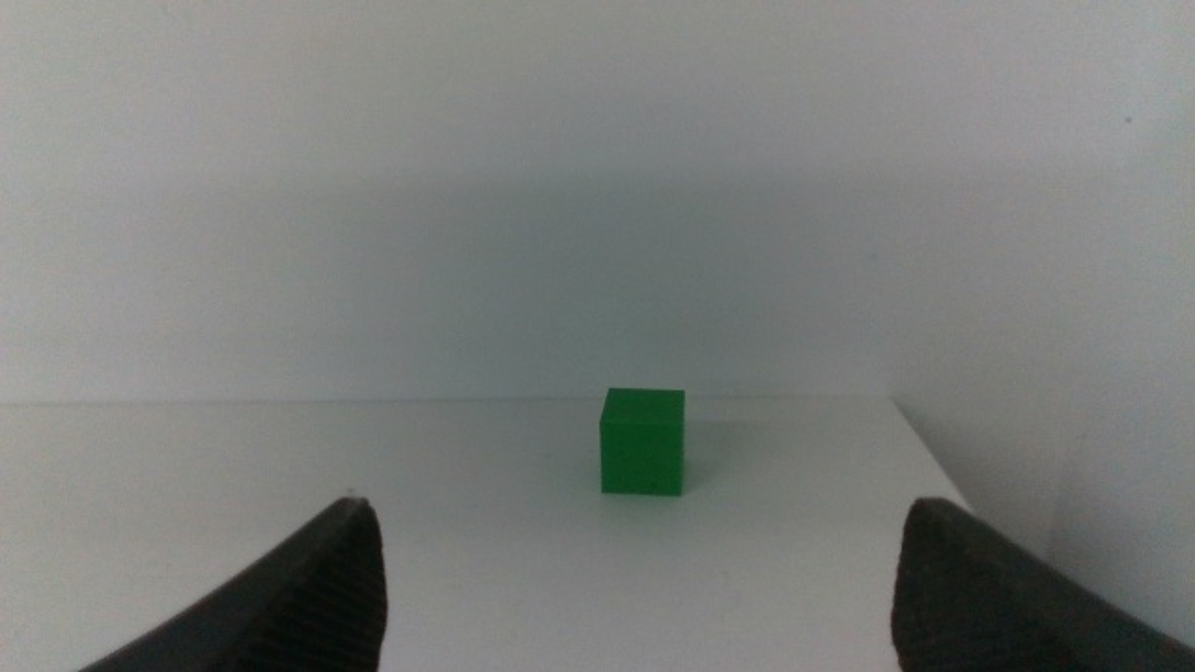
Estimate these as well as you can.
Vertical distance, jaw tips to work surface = 20.8 cm
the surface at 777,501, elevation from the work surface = 0.0 cm
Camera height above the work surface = 28.0 cm
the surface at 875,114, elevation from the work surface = 21.8 cm
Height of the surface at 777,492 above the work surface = 0.0 cm
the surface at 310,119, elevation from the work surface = 22.0 cm
